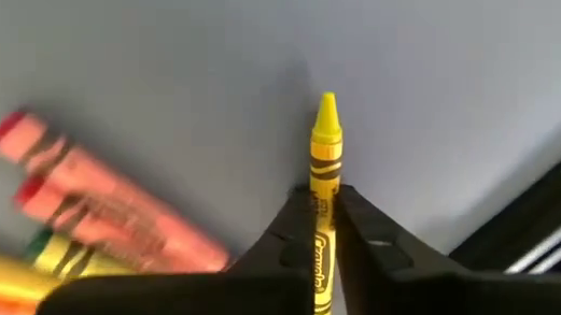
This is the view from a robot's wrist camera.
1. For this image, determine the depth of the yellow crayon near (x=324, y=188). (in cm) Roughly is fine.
roughly 9 cm
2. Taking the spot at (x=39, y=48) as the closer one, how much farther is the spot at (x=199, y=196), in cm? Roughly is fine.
roughly 2 cm
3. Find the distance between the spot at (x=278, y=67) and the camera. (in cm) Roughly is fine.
roughly 8 cm
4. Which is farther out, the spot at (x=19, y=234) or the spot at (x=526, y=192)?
the spot at (x=526, y=192)
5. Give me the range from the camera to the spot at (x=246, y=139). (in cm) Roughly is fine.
roughly 8 cm
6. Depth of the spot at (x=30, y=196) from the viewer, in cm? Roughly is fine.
roughly 8 cm
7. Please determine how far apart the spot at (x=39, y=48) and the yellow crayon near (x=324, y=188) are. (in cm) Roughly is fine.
roughly 7 cm
